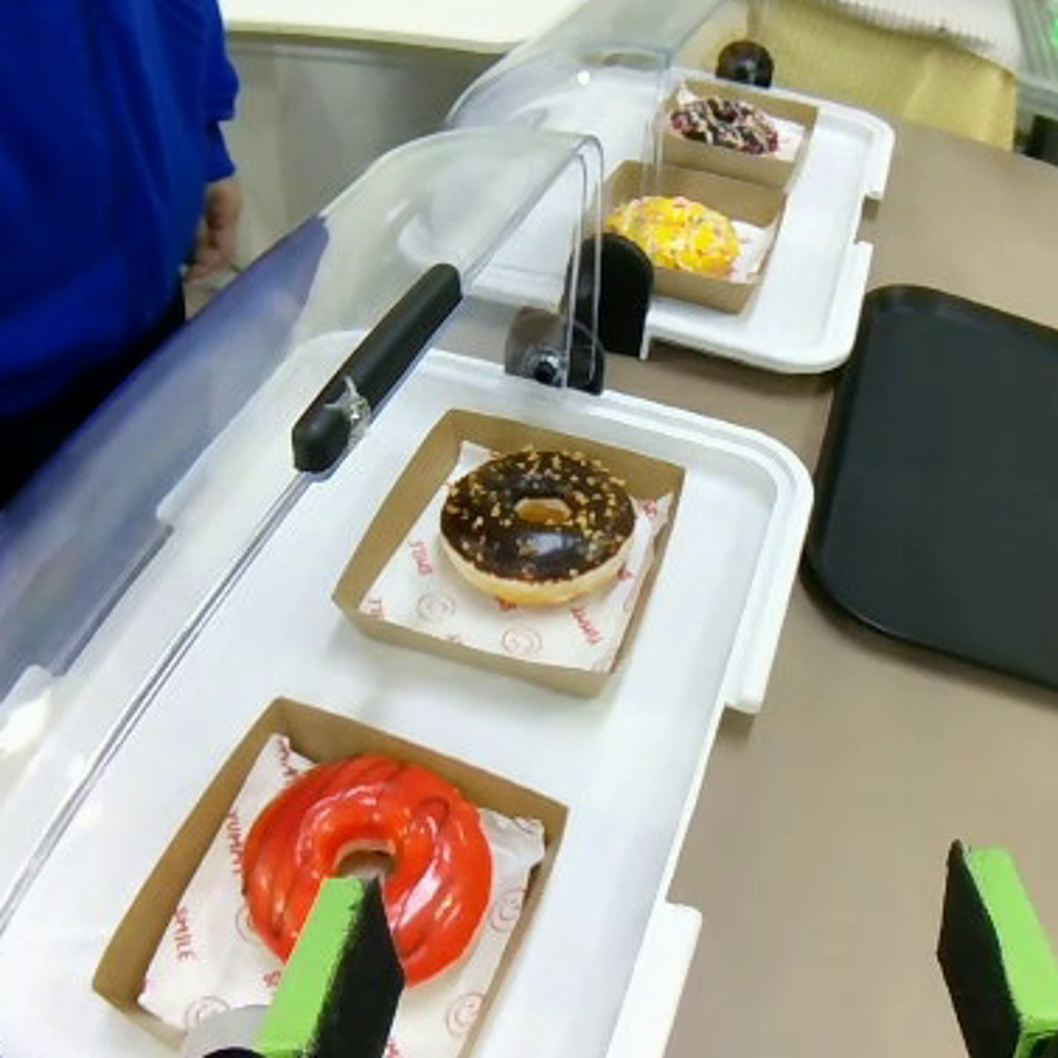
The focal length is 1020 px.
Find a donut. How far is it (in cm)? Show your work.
Location: (380, 804)
Edge pixels: (247, 841), (490, 888)
Span in pixels = sqrt((490 - 247)^2 + (888 - 841)^2) = 248 px
True span: about 9.2 cm
Distance from the camera = focal length * true span / span in pixels = 1020 * 9.2 / 248 = 37.8 cm
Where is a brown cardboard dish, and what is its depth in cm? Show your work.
Location: (649, 478)
Edge pixels: (380, 510), (653, 587)
Span in pixels = sqrt((653 - 380)^2 + (587 - 510)^2) = 284 px
True span: about 13.8 cm
Distance from the camera = focal length * true span / span in pixels = 1020 * 13.8 / 284 = 49.6 cm
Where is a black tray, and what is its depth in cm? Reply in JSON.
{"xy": [1017, 509], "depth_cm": 56.9}
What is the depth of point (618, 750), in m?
0.43
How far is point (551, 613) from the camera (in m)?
0.48
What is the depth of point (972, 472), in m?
0.58
